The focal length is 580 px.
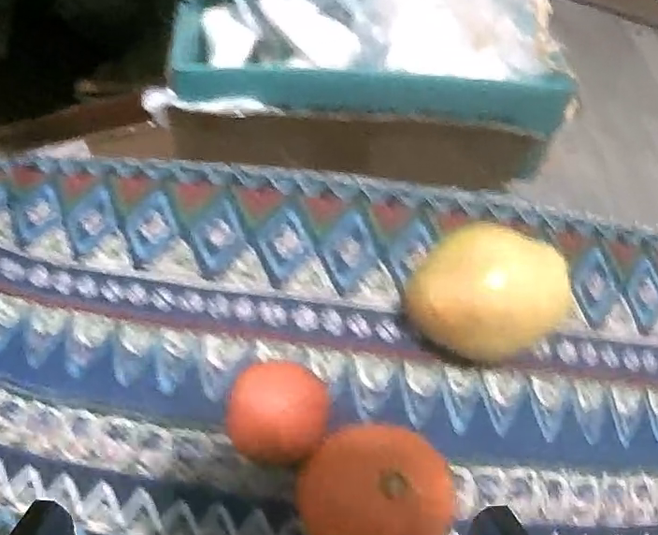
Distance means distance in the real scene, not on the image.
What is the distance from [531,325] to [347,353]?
9.2cm

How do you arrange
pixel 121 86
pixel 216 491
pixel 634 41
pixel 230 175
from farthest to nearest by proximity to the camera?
pixel 634 41, pixel 121 86, pixel 230 175, pixel 216 491

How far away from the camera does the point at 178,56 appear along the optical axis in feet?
1.476

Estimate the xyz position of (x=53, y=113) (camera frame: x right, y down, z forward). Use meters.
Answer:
(-0.371, -0.226, 0.718)

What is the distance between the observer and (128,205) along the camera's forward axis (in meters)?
0.309

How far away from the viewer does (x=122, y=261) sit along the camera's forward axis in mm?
295

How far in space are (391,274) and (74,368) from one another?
0.555 feet

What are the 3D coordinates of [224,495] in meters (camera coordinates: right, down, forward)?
(-0.046, 0.100, 0.239)

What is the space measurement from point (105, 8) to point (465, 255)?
526mm

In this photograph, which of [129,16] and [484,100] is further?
[129,16]

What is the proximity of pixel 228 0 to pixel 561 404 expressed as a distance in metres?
0.510

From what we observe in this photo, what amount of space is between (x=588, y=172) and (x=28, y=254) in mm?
939

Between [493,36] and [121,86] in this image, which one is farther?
[121,86]

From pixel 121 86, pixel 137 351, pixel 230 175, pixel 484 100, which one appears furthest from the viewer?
pixel 121 86

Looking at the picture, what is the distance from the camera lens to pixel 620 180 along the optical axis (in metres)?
0.963

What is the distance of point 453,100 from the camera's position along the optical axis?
46.9 cm

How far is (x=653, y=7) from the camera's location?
1.383 meters

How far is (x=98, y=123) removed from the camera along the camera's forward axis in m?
0.718

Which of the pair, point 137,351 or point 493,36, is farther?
point 493,36

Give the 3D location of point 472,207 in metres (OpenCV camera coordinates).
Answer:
(0.081, -0.036, 0.322)

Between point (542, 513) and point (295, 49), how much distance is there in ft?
1.369

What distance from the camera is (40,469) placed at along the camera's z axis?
227mm

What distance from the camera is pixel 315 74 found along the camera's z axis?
1.463 ft
